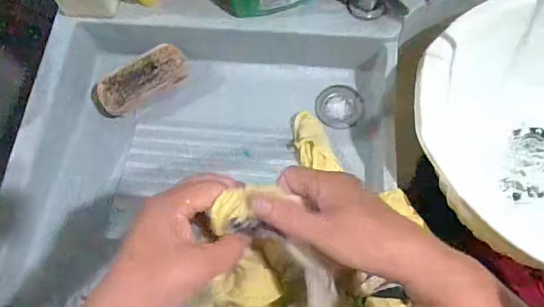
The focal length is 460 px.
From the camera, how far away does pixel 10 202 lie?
48.9 centimetres

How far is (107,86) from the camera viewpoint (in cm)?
58.3

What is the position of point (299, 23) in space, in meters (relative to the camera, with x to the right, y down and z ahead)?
(0.035, -0.165, 0.581)

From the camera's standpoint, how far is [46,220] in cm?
52.9

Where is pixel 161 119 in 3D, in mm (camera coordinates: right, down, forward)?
(-146, -44, 599)

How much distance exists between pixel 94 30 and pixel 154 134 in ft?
0.526

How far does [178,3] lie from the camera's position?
57.5cm

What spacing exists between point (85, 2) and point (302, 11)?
0.879ft

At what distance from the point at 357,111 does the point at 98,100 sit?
0.338m

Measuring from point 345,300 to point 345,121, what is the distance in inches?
9.64

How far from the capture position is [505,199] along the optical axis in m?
0.584

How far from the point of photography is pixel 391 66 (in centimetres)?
55.9

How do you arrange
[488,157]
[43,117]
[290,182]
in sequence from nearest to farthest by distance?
[290,182]
[43,117]
[488,157]

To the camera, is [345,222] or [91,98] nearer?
[345,222]

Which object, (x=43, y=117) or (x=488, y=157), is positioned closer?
(x=43, y=117)

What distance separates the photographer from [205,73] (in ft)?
2.019

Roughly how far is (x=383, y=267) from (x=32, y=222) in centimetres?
40.6

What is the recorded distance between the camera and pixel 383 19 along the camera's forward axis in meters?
0.569

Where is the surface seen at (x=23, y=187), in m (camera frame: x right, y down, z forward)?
(-0.276, 0.038, 0.506)

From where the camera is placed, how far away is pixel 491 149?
23.50 inches

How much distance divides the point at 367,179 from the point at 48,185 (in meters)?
0.379

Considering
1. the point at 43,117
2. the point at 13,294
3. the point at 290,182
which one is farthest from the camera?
the point at 43,117
